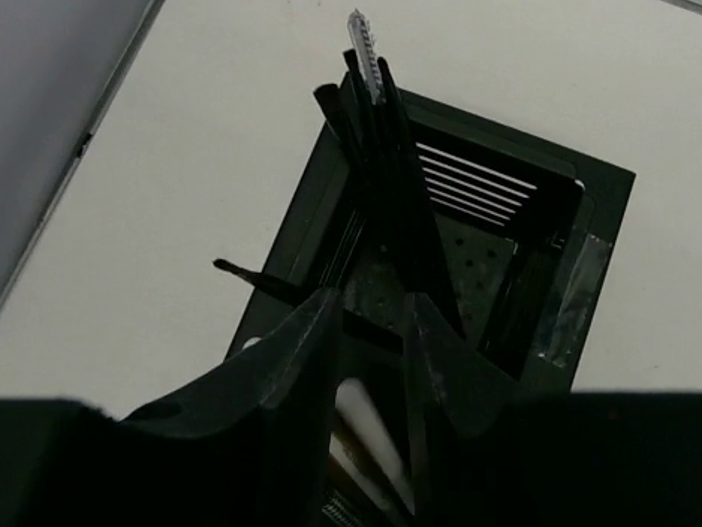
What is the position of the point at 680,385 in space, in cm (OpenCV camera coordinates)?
(17.4, 6.5, 29.8)

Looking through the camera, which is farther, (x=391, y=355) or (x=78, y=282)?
(x=78, y=282)

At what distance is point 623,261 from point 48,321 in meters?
0.315

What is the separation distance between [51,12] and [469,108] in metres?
0.240

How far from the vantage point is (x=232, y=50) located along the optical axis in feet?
1.145

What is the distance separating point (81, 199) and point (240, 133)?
0.317 feet

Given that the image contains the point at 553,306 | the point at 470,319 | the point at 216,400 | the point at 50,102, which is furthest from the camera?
the point at 50,102

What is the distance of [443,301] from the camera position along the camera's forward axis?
0.238 meters

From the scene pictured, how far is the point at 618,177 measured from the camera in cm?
18.8

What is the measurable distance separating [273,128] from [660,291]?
0.235 meters

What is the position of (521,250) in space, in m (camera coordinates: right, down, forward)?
(0.084, -0.006, 0.283)

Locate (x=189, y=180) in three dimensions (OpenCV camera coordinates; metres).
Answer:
(-0.091, -0.047, 0.337)

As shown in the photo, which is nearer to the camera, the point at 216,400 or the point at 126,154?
the point at 216,400

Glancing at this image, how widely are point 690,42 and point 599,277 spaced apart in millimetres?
235

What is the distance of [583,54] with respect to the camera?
0.333m

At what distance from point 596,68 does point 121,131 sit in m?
0.281

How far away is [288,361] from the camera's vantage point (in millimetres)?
99

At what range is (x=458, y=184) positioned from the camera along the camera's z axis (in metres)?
0.242

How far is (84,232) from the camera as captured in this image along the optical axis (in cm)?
33.6

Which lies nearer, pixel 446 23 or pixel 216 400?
pixel 216 400

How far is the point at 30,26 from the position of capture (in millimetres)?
320

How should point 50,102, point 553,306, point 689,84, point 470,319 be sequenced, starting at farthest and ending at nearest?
point 50,102 > point 689,84 > point 470,319 > point 553,306

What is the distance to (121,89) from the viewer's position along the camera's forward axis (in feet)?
1.148
